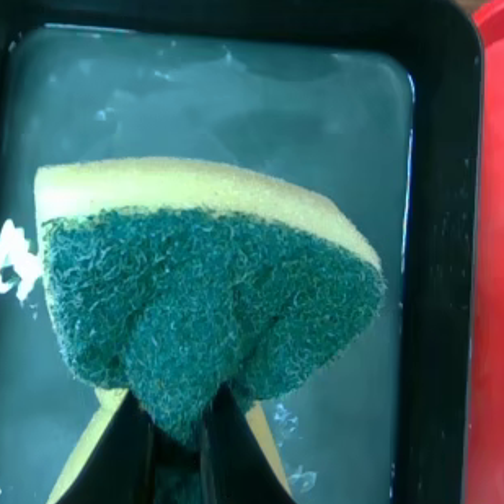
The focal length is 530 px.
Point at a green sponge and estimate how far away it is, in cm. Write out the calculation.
Pixel: (216, 282)
Endpoints: (51, 314), (382, 279)
Apparent size = sqrt((382 - 51)^2 + (314 - 279)^2) = 333 px
Physical size ≈ 4.8 cm
Depth = focal length * physical size / apparent size = 530 * 4.8 / 333 = 7.6 cm
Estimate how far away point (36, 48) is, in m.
0.223
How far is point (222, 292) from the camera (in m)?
0.073
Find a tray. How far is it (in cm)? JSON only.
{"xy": [364, 41], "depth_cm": 21.3}
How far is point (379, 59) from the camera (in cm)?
21.9
